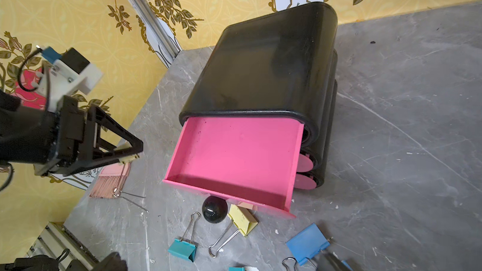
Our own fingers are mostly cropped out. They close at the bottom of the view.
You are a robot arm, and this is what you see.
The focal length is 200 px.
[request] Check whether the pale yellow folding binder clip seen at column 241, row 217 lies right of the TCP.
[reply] yes
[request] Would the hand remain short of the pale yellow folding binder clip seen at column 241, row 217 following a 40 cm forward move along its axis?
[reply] no
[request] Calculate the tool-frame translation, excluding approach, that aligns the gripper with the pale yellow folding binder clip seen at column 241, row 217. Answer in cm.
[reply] Shift 4.0 cm right and 16.3 cm down.
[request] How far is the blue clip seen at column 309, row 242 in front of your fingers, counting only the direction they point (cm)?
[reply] 13.8 cm in the pointing direction.
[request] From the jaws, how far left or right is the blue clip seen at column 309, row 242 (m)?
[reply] Close to 0.129 m right.
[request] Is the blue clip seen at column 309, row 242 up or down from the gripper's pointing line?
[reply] The gripper should go down.
